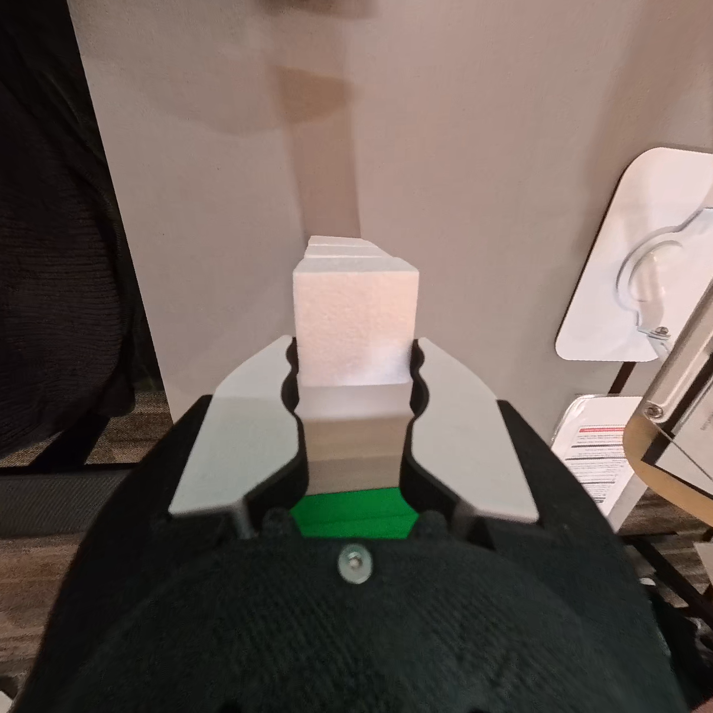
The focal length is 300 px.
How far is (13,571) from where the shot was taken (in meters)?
1.45

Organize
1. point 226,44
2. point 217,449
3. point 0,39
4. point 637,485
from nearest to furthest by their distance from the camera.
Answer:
point 217,449 < point 226,44 < point 0,39 < point 637,485

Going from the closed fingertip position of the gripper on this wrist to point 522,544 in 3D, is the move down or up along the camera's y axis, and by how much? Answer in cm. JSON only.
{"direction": "down", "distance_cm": 4.3}

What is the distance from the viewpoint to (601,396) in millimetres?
423

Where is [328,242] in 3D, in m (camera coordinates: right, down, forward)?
(-0.022, -0.088, 0.230)

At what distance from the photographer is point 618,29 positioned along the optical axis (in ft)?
0.81

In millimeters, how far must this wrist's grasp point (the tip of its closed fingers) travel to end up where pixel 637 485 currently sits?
666

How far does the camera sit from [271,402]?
0.294 feet

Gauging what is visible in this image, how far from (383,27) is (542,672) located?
35.0 cm

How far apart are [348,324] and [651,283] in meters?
0.41

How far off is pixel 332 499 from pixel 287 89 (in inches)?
18.39

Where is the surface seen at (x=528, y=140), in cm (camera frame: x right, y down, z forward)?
(15.8, -19.8, 27.4)

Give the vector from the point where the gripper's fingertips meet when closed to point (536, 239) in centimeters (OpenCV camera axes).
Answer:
(18.9, -11.6, 17.0)

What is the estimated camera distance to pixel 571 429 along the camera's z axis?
1.456 ft

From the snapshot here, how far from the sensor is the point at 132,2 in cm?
20.9

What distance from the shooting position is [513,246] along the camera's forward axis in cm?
31.6

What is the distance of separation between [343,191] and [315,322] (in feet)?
0.69

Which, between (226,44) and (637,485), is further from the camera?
(637,485)

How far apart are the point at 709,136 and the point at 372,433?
0.47 m

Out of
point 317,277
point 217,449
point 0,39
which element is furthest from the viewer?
point 0,39

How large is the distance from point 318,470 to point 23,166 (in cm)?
42.2

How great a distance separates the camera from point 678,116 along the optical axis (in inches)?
10.98

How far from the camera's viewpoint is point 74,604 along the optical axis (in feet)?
0.16

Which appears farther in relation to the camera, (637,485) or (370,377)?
(637,485)

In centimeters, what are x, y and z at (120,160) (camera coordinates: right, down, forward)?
(-19.5, -16.2, 24.7)

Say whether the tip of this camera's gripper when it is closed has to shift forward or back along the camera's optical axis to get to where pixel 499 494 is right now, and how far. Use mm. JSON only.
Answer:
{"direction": "back", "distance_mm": 80}

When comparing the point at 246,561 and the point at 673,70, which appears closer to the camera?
the point at 246,561
